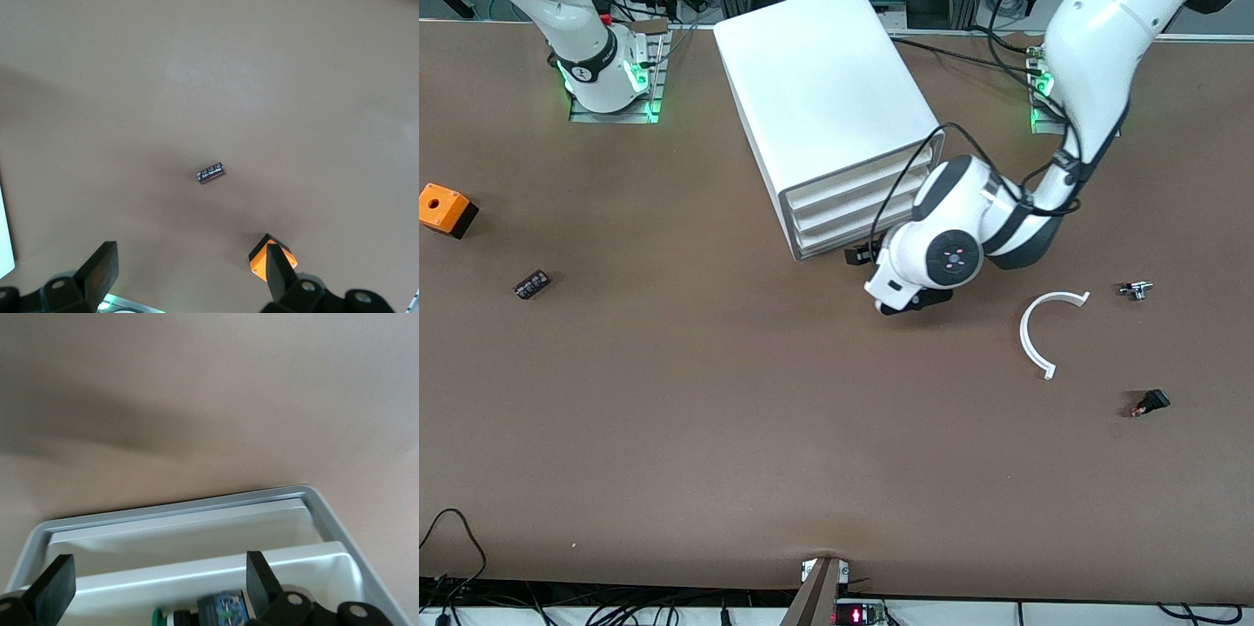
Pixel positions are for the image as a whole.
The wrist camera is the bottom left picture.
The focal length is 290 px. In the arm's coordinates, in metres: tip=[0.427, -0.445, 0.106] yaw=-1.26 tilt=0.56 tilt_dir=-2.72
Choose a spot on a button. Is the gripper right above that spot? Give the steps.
Button: at (201, 615)
Where the gripper would land: (159, 445)
Gap right in the image: about 0.026 m
Gap up in the image: about -0.089 m
Image right, in the arm's axes = (cos(yaw), sin(yaw)) = (cos(-1.26), sin(-1.26)) = (0.306, -0.952)
Image up, in the arm's axes = (-sin(yaw), cos(yaw)) = (0.952, 0.306)
Move = gap right * image right + gap up * image up = 0.026 * (0.306, -0.952) + (-0.089) * (0.952, 0.306) = (-0.077, -0.052) m
New position = tip + move = (0.427, -0.445) + (-0.077, -0.052) = (0.350, -0.497) m
Distance to move = sqrt((-0.077)^2 + (-0.052)^2) = 0.093 m
Lined up (within 0.02 m)? 0.093 >= 0.02, so no
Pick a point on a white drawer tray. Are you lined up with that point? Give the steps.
White drawer tray: at (299, 559)
Where the gripper would land: (159, 445)
Gap right in the image: about 0.097 m
Gap up in the image: about -0.044 m
Image right, in the arm's axes = (cos(yaw), sin(yaw)) = (cos(-1.26), sin(-1.26)) = (0.306, -0.952)
Image up, in the arm's axes = (-sin(yaw), cos(yaw)) = (0.952, 0.306)
Move = gap right * image right + gap up * image up = 0.097 * (0.306, -0.952) + (-0.044) * (0.952, 0.306) = (-0.012, -0.106) m
New position = tip + move = (0.427, -0.445) + (-0.012, -0.106) = (0.415, -0.551) m
Distance to move = sqrt((-0.012)^2 + (-0.106)^2) = 0.107 m
Lined up (within 0.02 m)? 0.107 >= 0.02, so no
